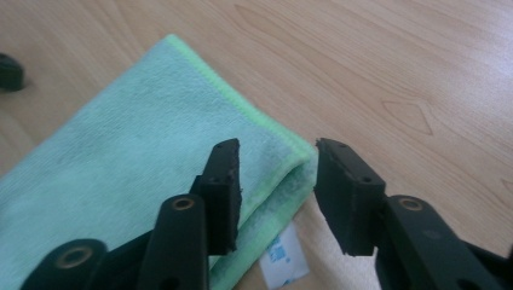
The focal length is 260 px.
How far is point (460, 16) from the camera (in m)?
0.177
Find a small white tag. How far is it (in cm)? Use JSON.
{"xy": [283, 265], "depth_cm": 12.1}
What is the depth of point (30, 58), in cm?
18.5
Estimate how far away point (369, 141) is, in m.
0.143
